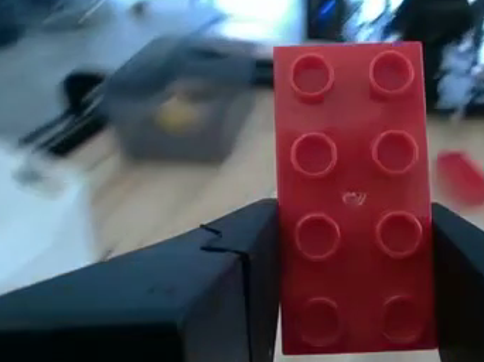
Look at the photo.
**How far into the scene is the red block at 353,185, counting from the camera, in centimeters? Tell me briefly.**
The distance from the camera to the red block at 353,185 is 9.5 centimeters.

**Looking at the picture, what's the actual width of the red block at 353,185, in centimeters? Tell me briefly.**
The width of the red block at 353,185 is 3.1 centimeters.

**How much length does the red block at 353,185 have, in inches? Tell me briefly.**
From one end to the other, the red block at 353,185 is roughly 2.5 inches.

